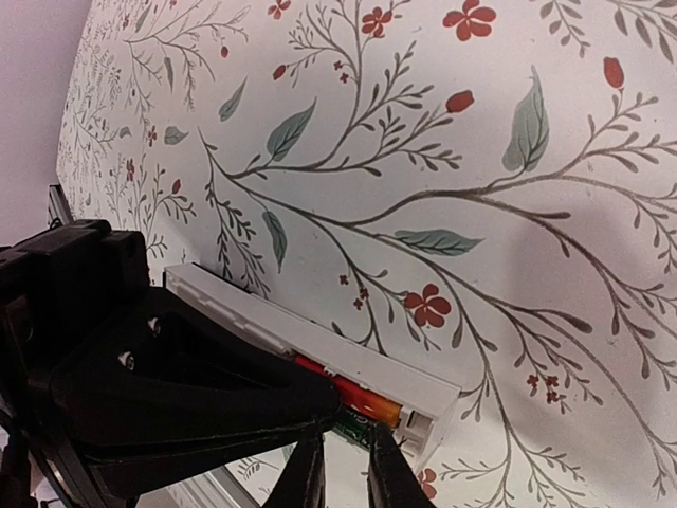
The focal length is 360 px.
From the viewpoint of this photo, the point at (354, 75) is twelve centimetres away.
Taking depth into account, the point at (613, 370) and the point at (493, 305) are four centimetres apart.
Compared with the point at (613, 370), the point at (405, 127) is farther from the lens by three centimetres.
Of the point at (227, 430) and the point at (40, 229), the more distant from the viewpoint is the point at (40, 229).
